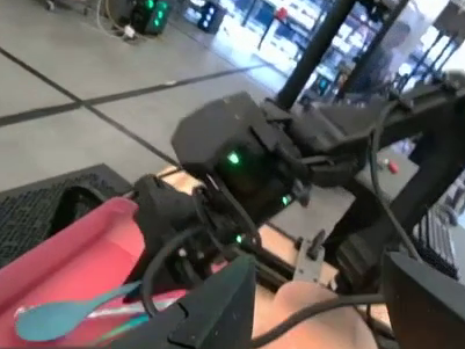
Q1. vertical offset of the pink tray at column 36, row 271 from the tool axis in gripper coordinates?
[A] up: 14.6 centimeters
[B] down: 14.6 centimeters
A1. [B]

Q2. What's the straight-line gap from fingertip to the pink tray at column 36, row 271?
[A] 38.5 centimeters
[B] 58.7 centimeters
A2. [A]

